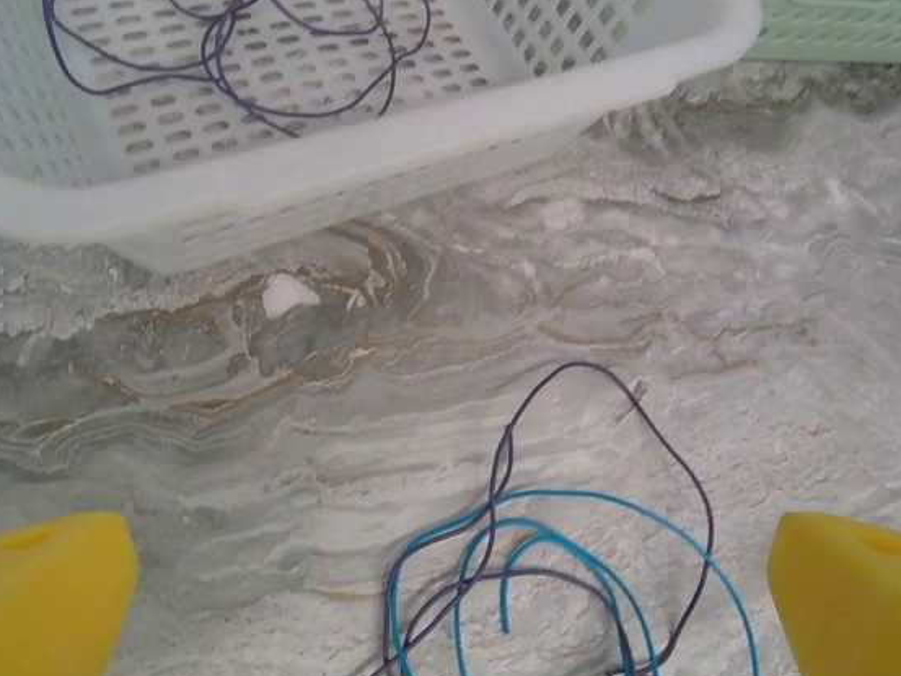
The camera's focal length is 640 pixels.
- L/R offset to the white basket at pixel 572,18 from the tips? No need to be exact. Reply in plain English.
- The lateral move that lines the hand up with the white basket is 5 cm right.
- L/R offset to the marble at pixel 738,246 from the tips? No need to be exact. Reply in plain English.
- The lateral move that lines the hand up with the marble at pixel 738,246 is 14 cm right.
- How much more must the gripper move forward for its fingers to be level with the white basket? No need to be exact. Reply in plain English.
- The white basket lies ahead of the gripper tips, along the gripper axis, by 24 cm.
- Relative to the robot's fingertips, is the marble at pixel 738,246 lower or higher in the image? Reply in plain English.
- In the image, the marble at pixel 738,246 appears higher than the robot's fingertips.
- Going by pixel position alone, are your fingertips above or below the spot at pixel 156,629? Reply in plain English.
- In the picture, the fingertips are above the spot at pixel 156,629.
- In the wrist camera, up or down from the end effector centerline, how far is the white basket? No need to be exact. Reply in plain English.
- The up/down move of the end effector in its own frame that lines it up with the white basket is 7 cm up.
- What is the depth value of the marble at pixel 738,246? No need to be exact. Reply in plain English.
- In camera coordinates, the marble at pixel 738,246 has a depth of 32 cm.
